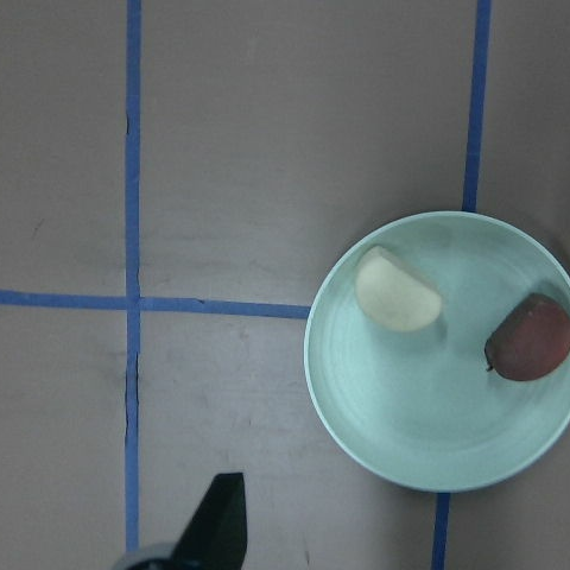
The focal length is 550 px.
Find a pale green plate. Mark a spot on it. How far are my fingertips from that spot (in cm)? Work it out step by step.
Where the fingertips would meet: pixel (409, 484), depth ≈ 16.0 cm
Pale green plate: pixel (409, 403), depth ≈ 41.4 cm
Ahead = object depth - fingertip depth = 41.4 - 16.0 = 25.4 cm
Right of the fingertips ≈ 1.9 cm
Down from the fingertips ≈ 3.1 cm
Straight-line distance = √(ahead² + right² + down²) = √(25.4² + 1.9² + 3.1²) = 25.7 cm
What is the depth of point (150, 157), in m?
0.39
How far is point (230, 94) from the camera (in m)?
0.39
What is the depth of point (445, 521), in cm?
43.0
